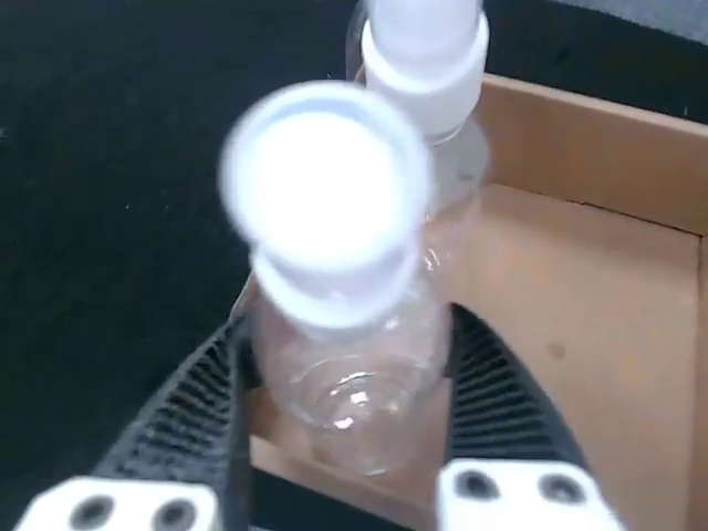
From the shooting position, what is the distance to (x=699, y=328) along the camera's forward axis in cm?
19.2

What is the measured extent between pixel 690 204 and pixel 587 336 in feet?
0.23

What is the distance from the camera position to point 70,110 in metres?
0.26

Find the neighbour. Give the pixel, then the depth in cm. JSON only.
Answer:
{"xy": [426, 50], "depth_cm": 9.2}

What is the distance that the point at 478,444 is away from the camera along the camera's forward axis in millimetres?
90

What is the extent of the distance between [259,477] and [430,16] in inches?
6.05

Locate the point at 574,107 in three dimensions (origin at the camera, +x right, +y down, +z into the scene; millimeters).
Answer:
(83, -56, 185)

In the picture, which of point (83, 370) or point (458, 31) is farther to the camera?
point (83, 370)

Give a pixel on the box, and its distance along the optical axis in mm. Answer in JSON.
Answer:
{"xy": [621, 156], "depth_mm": 195}

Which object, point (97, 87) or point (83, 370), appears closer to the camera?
point (83, 370)

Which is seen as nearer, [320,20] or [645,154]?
[645,154]

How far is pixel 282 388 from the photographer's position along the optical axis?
106 millimetres

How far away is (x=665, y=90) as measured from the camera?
0.25m

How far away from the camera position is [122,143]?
0.818 ft

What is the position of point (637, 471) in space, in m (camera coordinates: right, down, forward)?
(0.099, 0.073, 0.172)

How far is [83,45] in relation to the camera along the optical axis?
28.4 centimetres

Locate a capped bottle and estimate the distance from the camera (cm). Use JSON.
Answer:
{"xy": [333, 188], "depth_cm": 6.9}

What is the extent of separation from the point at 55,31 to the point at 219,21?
0.315 ft

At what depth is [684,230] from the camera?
0.701 feet

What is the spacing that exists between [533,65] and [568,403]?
6.91 inches
